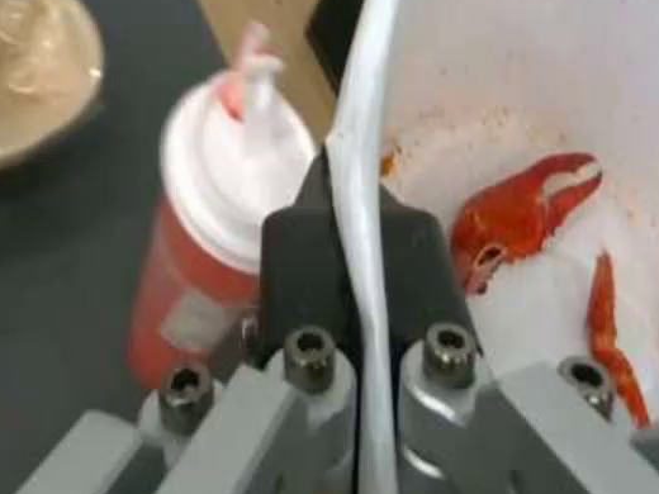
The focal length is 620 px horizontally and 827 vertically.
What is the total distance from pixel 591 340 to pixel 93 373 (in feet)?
1.126

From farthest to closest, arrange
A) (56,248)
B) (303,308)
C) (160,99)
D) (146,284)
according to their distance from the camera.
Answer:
(160,99)
(56,248)
(146,284)
(303,308)

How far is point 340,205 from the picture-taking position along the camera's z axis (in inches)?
4.43

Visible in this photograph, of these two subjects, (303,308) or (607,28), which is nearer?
(303,308)

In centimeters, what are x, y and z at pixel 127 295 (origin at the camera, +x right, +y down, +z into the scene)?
(-15.7, 2.8, 46.6)

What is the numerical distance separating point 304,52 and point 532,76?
0.489 m

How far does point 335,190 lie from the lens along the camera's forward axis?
0.115 metres

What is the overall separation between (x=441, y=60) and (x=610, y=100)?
6.6cm

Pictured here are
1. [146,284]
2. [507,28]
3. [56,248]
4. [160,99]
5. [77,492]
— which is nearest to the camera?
[77,492]

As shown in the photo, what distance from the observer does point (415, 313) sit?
104mm

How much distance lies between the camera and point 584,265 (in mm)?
214

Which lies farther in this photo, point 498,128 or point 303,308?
point 498,128

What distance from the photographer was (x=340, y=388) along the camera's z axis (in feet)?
0.306

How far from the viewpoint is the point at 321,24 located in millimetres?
665

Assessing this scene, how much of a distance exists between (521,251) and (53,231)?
37.4 centimetres

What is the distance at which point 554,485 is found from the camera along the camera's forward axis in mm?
74

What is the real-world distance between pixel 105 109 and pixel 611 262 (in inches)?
16.94

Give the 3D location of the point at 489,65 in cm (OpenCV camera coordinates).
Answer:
(5.1, -4.4, 20.0)

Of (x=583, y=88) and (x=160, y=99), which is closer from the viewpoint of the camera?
(x=583, y=88)

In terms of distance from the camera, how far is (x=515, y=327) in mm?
198

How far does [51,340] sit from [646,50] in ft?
1.272

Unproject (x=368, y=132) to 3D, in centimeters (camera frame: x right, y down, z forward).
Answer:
(0.7, -1.6, 11.3)

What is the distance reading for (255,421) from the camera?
0.077 m
